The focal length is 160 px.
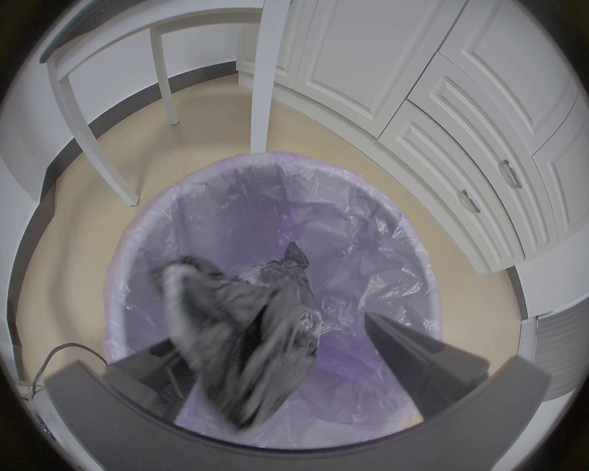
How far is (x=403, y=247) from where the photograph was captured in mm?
120

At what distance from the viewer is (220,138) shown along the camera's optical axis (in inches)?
17.30

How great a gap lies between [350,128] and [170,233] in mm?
673

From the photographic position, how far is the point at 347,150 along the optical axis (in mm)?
548

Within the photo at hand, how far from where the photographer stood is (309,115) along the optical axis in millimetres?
587

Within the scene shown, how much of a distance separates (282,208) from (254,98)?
0.159 meters

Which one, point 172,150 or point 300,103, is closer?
point 172,150

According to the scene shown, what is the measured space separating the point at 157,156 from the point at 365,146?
73.7 centimetres

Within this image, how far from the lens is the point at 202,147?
1.347 feet

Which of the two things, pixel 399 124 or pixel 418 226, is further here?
pixel 418 226

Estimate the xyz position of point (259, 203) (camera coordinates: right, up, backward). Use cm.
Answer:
(-2.9, 2.8, -13.4)

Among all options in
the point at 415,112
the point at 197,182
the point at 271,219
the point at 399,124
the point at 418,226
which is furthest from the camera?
the point at 418,226

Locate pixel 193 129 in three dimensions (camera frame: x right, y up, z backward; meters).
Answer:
(-0.356, 0.373, -0.436)

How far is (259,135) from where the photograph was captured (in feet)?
0.719

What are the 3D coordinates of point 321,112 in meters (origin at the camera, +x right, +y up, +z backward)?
(0.111, 0.505, -0.548)

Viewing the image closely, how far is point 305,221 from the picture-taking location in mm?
150

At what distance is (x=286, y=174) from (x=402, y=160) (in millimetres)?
586

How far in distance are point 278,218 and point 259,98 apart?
0.164 m

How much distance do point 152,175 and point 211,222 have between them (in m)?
0.434

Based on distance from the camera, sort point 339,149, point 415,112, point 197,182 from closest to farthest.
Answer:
1. point 197,182
2. point 415,112
3. point 339,149

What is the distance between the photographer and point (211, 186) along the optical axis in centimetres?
10.1

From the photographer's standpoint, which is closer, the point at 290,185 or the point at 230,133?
the point at 290,185

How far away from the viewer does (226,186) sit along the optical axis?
4.30 inches
